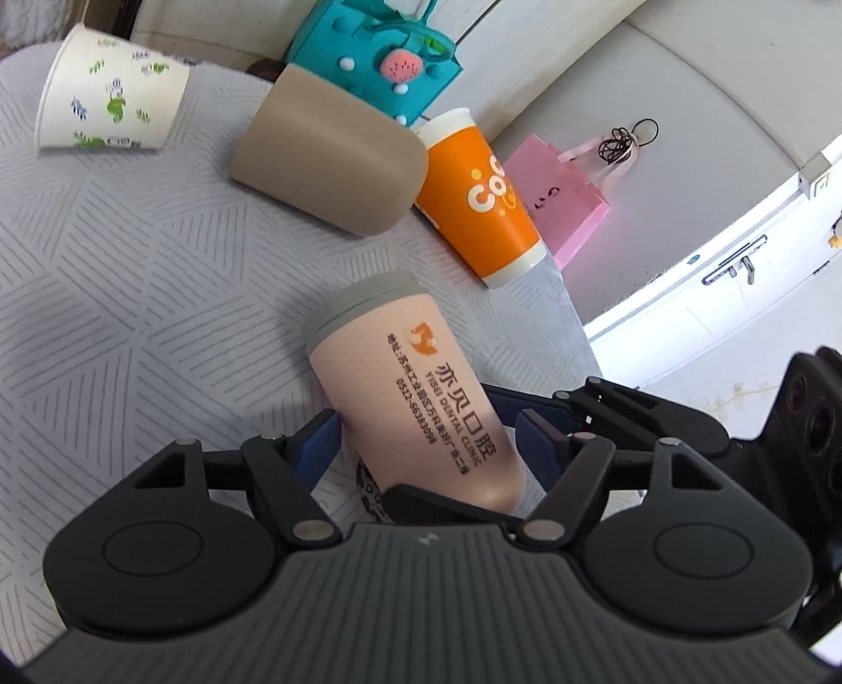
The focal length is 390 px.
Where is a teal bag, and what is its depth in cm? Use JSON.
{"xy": [390, 60], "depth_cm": 55.7}
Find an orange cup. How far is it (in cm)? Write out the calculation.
Location: (469, 200)
Edges: (433, 223), (506, 180)
Span in the image = √((506 − 433)² + (223 − 180)²) = 85 px
Real span ≈ 6.7 cm
Depth = focal length × real span / span in the image = 390 × 6.7 / 85 = 30.7 cm
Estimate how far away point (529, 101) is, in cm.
101.7
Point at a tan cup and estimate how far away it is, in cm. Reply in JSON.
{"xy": [320, 150], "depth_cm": 18.5}
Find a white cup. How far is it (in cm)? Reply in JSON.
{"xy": [127, 105], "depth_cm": 12.7}
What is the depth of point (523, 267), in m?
0.294
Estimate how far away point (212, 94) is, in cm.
22.5
